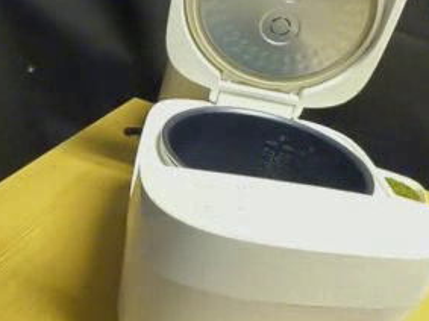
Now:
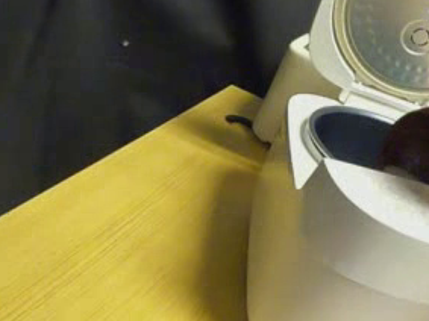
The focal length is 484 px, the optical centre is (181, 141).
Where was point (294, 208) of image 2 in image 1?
[138, 218]
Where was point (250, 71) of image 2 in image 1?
[149, 82]
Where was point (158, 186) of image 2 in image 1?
[46, 207]
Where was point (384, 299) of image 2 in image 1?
[228, 300]
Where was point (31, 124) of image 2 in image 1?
out of view
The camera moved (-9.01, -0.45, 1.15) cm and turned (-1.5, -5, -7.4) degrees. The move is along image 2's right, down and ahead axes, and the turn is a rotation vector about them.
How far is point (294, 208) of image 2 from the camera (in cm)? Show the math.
Match in image 1: (138, 218)
Lens distortion: too large to triangulate
Estimated depth ≈ 32.9 cm
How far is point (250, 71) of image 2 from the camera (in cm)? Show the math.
Match in image 1: (149, 82)
Lens distortion: too large to triangulate
Estimated depth ≈ 91.8 cm
